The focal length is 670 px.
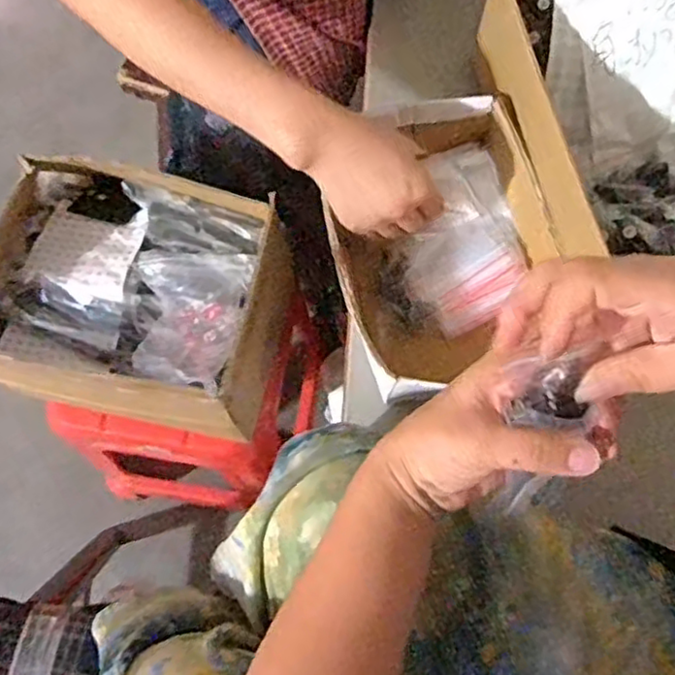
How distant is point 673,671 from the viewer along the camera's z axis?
425mm

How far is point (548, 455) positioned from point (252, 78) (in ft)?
1.16

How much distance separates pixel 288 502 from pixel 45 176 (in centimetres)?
64.2

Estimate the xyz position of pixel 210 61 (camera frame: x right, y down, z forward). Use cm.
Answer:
(-9.5, -20.7, 50.3)

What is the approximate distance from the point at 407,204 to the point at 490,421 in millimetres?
238

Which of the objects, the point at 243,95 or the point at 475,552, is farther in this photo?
the point at 243,95

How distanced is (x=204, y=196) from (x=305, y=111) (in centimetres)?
34.7

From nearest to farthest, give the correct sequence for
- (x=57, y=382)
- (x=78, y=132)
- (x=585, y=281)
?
(x=585, y=281) < (x=57, y=382) < (x=78, y=132)

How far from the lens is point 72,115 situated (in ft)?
6.21

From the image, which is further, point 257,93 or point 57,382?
point 57,382

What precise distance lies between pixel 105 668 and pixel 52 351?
416 millimetres

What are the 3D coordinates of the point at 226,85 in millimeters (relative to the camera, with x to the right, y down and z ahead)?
(-84, -190, 505)

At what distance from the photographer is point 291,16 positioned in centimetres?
68.6

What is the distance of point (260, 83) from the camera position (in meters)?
0.50

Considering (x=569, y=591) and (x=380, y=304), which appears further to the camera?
(x=380, y=304)

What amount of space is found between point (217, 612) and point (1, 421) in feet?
4.48

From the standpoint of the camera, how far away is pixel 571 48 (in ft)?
1.93

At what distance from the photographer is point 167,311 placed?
2.429 ft

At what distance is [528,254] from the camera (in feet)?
1.98

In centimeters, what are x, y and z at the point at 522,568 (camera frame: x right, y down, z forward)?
(11.3, 14.2, 41.1)

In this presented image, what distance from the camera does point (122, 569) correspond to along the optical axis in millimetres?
1249

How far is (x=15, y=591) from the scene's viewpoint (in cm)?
159.7

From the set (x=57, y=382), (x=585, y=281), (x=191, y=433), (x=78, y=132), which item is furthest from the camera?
(x=78, y=132)
